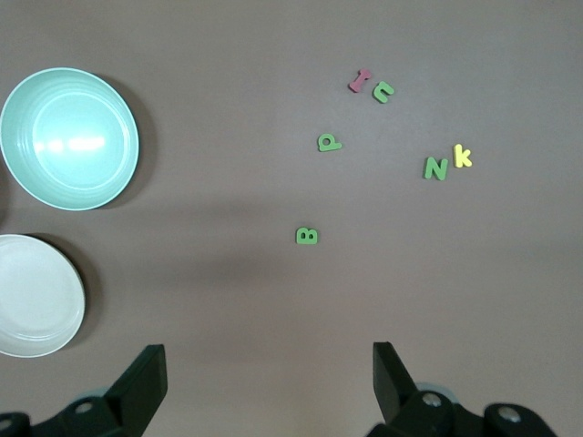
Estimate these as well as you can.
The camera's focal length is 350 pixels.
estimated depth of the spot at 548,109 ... 50.3cm
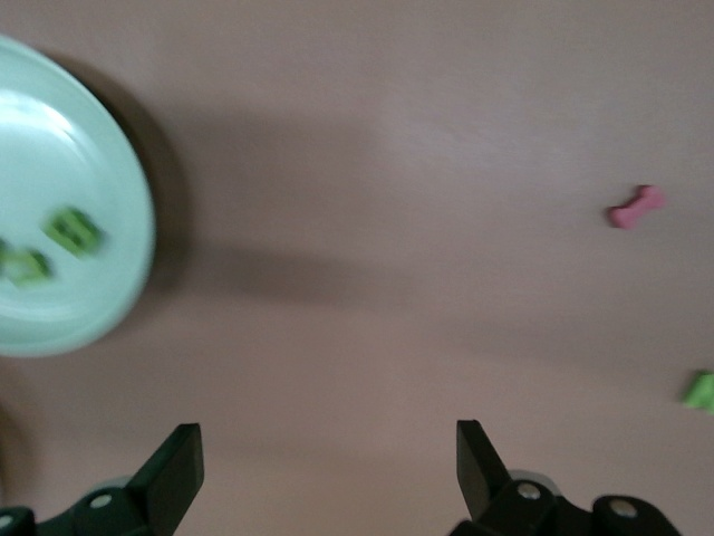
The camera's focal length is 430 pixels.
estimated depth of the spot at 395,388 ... 33.5cm
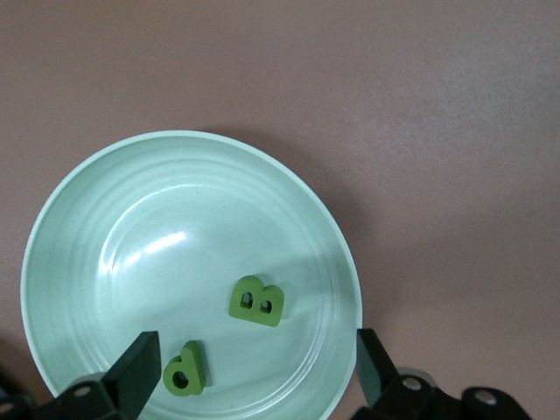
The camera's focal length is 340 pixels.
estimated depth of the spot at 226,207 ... 20.2cm
